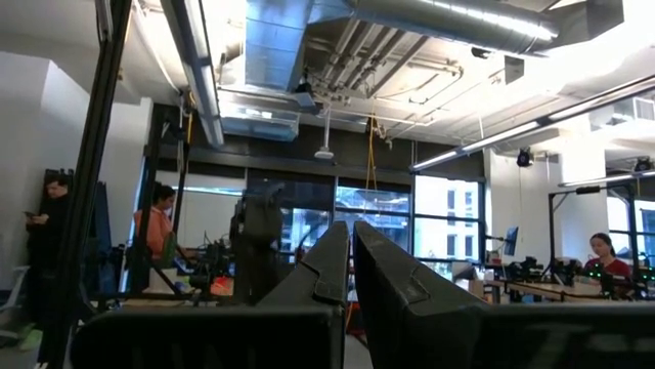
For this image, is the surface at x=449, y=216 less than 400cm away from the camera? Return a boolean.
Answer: false
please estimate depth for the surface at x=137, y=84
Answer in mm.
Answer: approximately 3839mm
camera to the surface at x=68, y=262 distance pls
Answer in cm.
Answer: approximately 67.1cm
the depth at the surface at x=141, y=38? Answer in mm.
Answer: approximately 3036mm
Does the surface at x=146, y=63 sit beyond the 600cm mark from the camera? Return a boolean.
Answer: false
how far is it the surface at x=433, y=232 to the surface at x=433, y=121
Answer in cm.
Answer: approximately 166.2cm
